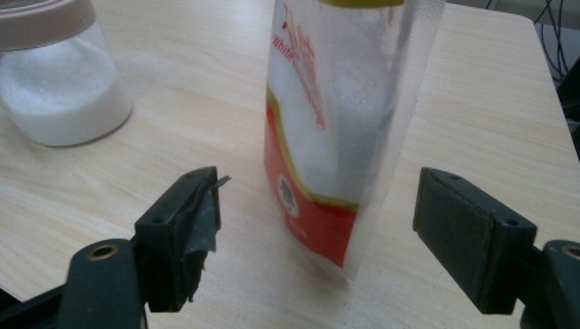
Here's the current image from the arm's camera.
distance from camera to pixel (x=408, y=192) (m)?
0.203 metres.
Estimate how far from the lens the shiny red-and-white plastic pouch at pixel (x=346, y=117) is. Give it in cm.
8.7 centimetres.
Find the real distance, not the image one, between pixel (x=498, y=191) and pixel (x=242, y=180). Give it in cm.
18.1 centimetres.
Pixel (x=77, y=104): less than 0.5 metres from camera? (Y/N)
Y.
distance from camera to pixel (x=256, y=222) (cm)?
18.1 centimetres.
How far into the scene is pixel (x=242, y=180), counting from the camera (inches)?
8.0 inches.
